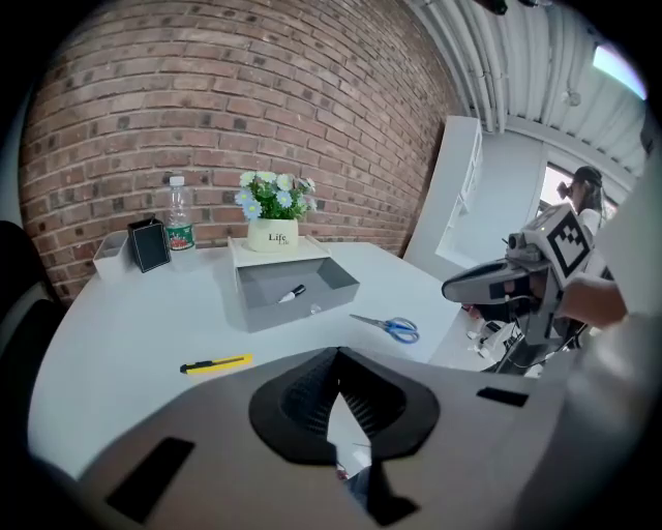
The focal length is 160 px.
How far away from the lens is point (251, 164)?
0.422 meters

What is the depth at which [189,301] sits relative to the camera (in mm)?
244

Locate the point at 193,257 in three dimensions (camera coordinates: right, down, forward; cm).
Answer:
(-35.6, -2.6, 32.3)

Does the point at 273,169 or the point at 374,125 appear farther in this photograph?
the point at 374,125

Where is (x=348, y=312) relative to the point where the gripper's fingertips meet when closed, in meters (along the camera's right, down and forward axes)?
(0.026, 0.046, 0.230)

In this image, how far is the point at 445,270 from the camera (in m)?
1.085

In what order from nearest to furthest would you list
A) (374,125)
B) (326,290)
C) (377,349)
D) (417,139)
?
(377,349) < (326,290) < (374,125) < (417,139)

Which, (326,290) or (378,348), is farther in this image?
(326,290)

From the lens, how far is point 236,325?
0.237 meters

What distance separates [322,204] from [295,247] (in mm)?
365

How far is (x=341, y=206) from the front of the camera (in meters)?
0.733

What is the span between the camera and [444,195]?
976mm

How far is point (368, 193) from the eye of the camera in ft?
2.613

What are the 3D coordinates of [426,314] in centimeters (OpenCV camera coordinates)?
(26.3, 13.1, 39.2)

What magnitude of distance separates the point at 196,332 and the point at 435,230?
141.7 centimetres

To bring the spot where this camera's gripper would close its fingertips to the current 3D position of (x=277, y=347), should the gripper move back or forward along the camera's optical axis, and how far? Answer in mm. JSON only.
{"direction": "forward", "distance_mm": 114}

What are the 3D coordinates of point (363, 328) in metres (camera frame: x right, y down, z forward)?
(0.062, 0.125, 0.304)

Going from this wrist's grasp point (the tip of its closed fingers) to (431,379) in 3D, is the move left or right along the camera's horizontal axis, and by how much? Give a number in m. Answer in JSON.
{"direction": "right", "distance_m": 0.035}

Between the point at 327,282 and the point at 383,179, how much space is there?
29.20 inches

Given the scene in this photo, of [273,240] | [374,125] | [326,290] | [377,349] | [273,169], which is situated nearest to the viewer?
[377,349]

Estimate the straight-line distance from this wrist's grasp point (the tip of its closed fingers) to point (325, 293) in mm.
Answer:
183

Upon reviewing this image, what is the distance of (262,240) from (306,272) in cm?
14.7

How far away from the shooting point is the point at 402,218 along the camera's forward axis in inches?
44.85

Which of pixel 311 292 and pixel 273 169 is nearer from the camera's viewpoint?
pixel 311 292

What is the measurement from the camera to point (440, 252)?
1.146 metres

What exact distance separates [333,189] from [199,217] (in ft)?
1.765

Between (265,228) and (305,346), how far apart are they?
9.89 inches
